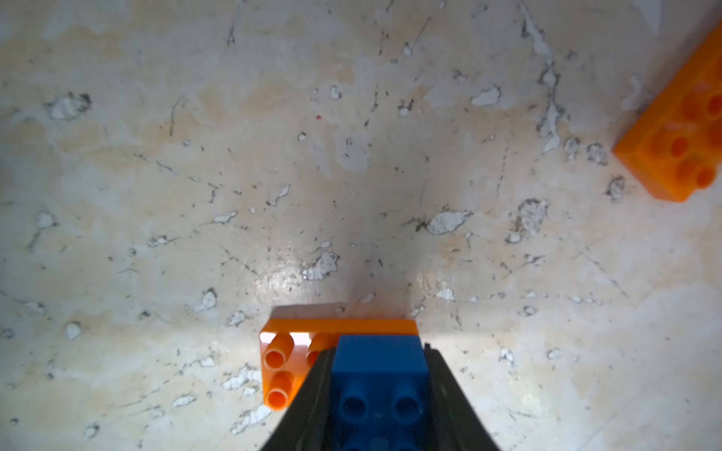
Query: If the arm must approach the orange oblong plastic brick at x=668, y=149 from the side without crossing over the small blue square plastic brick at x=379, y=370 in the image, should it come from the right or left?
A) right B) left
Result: A) right
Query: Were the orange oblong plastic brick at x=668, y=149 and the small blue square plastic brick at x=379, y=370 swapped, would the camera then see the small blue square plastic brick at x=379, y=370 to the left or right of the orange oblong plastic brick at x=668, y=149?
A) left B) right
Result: B) right
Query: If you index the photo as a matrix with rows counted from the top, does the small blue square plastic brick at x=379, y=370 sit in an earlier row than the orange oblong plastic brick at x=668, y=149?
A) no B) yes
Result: A) no
